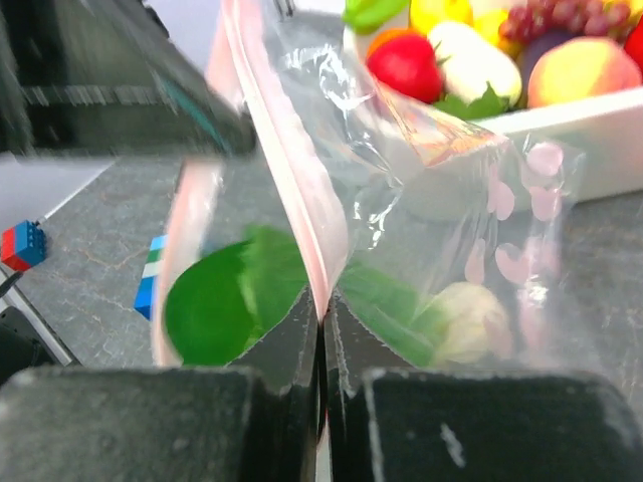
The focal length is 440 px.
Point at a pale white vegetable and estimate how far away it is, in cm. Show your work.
Position in the image: (477, 65)
Edges: (452, 93), (490, 45)
Apparent span = sqrt((490 - 452)^2 + (93 - 45)^2) = 61 px
True span ≈ 5.4 cm
Depth = focal length * true span / apparent span = 440 * 5.4 / 61 = 39.0 cm
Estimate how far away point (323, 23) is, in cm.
81.8
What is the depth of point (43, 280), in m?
0.57
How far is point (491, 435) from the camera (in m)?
0.03
